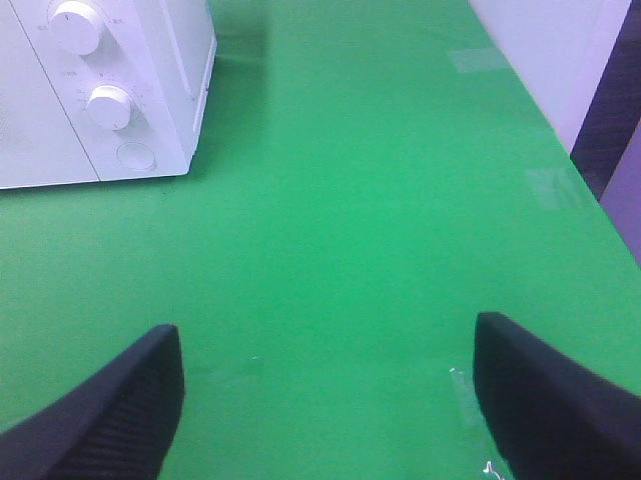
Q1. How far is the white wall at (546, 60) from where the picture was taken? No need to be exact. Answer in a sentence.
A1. The camera sees the white wall at (546, 60) at a depth of 0.57 m.

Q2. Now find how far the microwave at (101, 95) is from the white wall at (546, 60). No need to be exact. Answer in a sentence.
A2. The distance separating the white wall at (546, 60) and the microwave at (101, 95) is roughly 0.47 m.

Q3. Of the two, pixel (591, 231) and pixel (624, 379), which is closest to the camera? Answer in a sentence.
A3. When pixel (591, 231) and pixel (624, 379) are compared by distance to the camera, the closer is pixel (624, 379).

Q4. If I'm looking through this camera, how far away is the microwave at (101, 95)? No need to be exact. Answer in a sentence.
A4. The camera is separated from the microwave at (101, 95) by 0.43 m.

